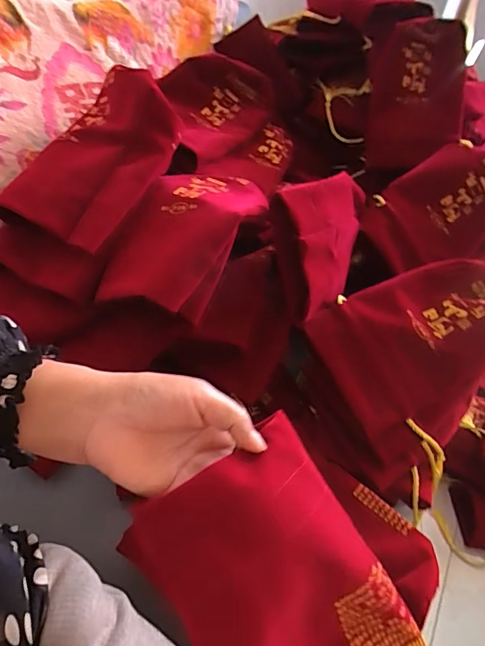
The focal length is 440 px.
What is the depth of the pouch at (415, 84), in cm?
57.6
